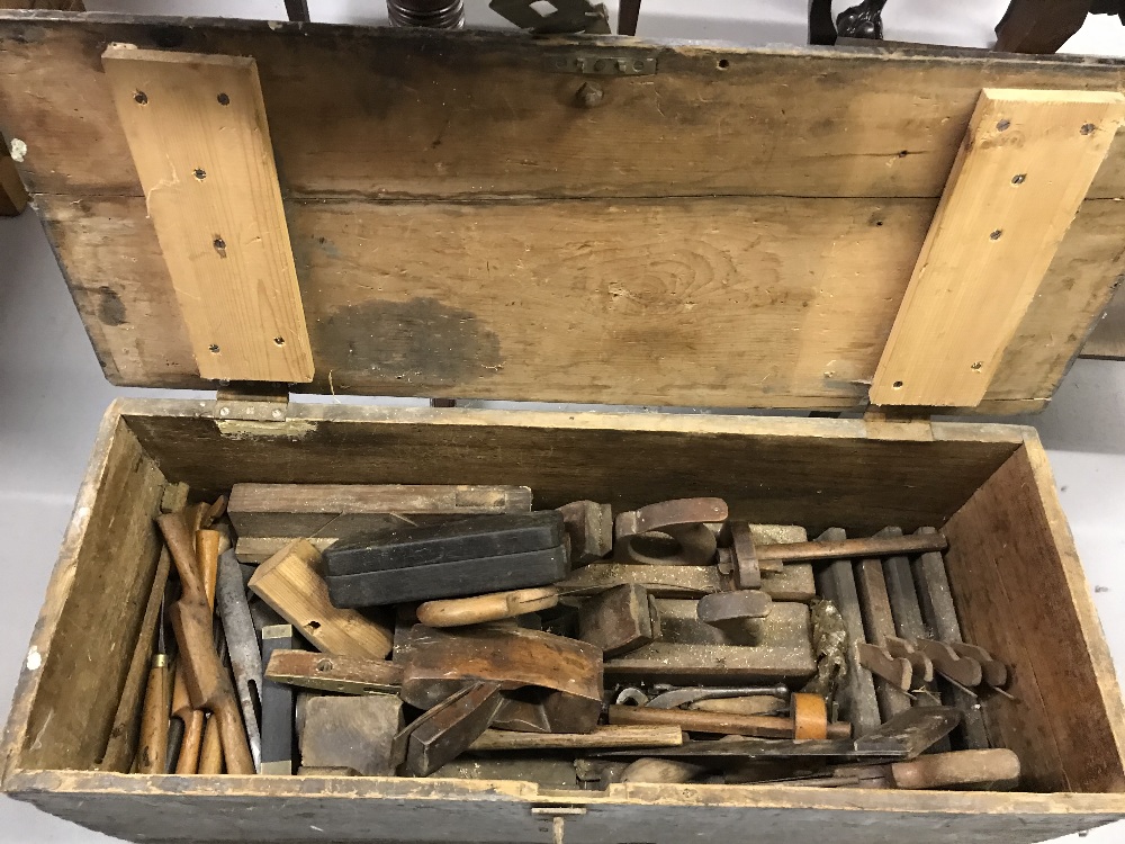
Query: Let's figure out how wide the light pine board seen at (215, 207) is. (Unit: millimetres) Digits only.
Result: 113
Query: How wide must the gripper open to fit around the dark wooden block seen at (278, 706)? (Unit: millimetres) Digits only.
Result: 33
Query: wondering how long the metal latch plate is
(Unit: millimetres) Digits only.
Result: 87
